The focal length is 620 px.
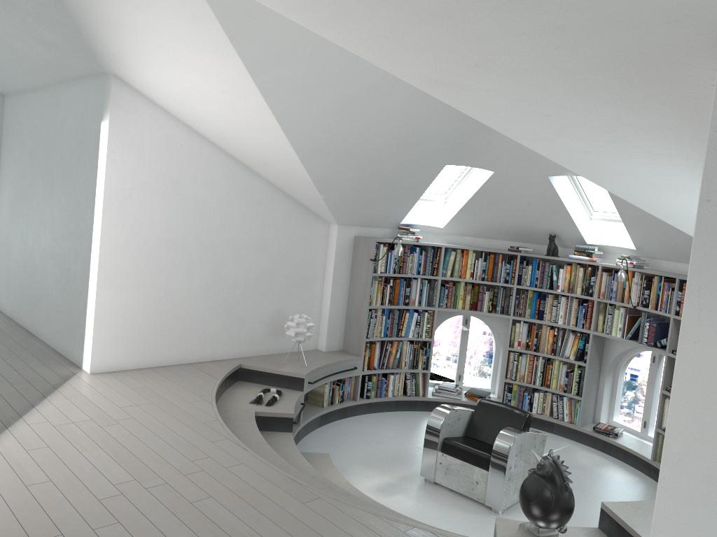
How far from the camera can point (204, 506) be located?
3.37 meters

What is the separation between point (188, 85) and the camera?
4.83 meters

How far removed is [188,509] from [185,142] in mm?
3519

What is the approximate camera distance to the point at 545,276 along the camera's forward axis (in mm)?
7313

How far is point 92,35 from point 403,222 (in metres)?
4.00

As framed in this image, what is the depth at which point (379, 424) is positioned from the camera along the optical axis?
694 cm

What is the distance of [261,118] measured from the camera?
486cm

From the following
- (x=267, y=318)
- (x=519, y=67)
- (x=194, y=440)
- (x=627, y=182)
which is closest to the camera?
(x=519, y=67)

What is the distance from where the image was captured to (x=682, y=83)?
2550mm

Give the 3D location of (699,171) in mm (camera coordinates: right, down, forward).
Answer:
(1707, -392, 3104)

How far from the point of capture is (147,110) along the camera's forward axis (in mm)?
5512

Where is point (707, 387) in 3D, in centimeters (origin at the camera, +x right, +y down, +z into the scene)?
(125, 49, 223)

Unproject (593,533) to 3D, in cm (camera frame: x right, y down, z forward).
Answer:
(147, 178, 388)

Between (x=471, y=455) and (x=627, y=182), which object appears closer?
(x=627, y=182)

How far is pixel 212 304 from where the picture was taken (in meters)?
6.21

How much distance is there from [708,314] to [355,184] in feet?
14.1

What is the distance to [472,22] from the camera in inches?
107

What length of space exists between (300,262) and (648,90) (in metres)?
4.72

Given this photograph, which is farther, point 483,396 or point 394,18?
point 483,396

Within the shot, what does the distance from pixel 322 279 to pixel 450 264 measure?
1575 millimetres

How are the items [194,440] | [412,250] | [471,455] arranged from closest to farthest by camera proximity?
[194,440] → [471,455] → [412,250]

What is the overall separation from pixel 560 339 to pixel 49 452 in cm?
548

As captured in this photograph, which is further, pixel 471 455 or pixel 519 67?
pixel 471 455
